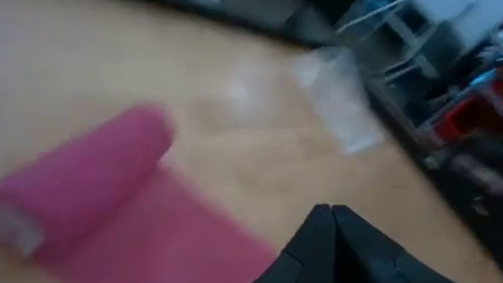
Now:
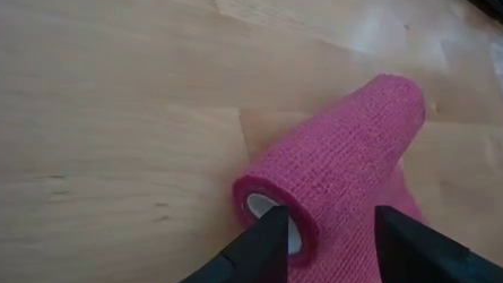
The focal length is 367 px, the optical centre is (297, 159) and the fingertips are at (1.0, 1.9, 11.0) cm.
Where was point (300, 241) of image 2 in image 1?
[42, 235]
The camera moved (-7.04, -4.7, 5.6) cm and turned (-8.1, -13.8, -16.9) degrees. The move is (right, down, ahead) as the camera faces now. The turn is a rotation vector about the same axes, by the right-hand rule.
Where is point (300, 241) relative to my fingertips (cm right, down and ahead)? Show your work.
Match in image 1: (42, 235)
Lens distortion: small
With the camera's turn undone = (42, 235) rotated by (8.1, 13.8, 16.9) degrees = (154, 121)
Shift in x = 154 - 300 = -146 px
Pixels from centre = 154 - 297 = -143 px
Depth = (focal length * move right - pixels from centre * move ahead) / shift = (367 * (-7.04) - (-143) * 5.6) / (-146) = (-2583.68 - (-800.8)) / (-146) = -1782.88 / (-146) = 12.2 cm
Right of the camera = (x - centre x) * depth / focal length = (300 - 297) * 12.2 / 367 = 0.1 cm
Down from the camera = (y - centre y) * depth / focal length = (241 - 159) * 12.2 / 367 = 2.7 cm
Offset = (right, down, depth) - fingertips = (0.1, 2.7, 12.2) - (1.0, 1.9, 11.0) = (-0.9, 0.8, 1.2) cm
Is that point where the fingertips would close? maybe
